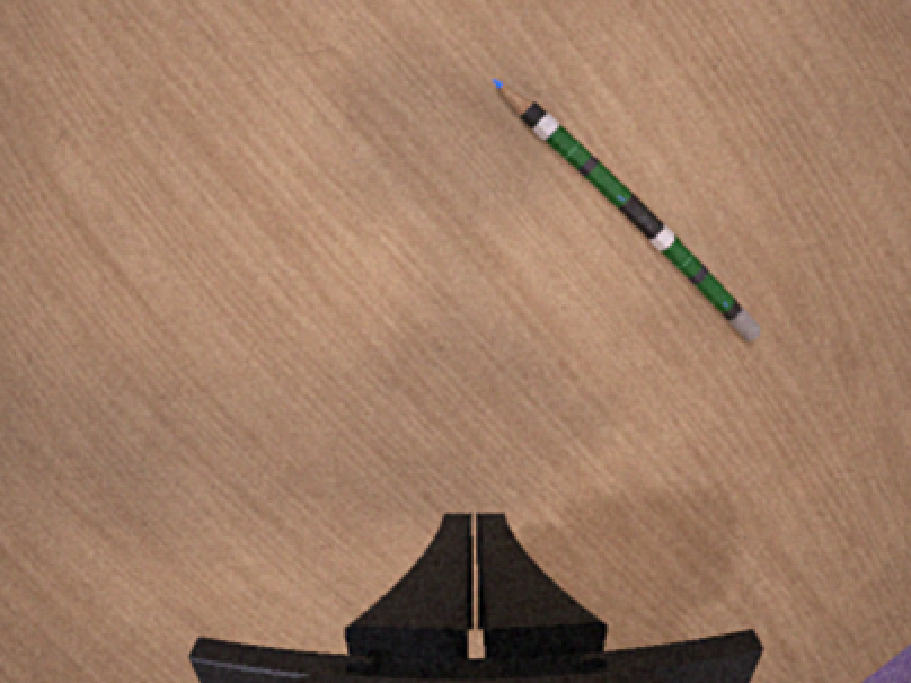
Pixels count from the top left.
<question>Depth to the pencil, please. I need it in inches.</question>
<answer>Its depth is about 6.9 inches.</answer>
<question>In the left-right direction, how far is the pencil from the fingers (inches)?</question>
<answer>Should be 1.9 inches to the right.</answer>
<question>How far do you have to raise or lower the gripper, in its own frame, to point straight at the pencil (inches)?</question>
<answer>Looks like 2.6 inches up.</answer>
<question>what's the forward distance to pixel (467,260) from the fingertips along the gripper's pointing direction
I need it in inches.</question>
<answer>Looks like 2.9 inches.</answer>
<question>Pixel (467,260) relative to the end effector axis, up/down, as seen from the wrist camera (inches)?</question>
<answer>I'd say 1.9 inches up.</answer>
